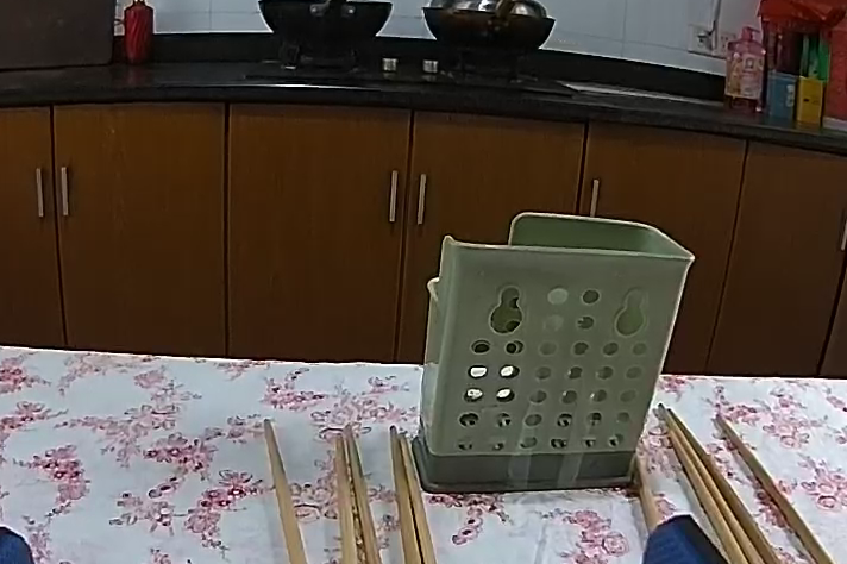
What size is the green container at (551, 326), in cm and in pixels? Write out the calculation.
Actual size ≈ 15.1 cm
Edges: (544, 488), (564, 216)
Size in pixels = sqrt((564 - 544)^2 + (488 - 216)^2) = 273 px
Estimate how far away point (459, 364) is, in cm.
36.1
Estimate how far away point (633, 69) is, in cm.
191.6
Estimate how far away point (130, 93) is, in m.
1.40
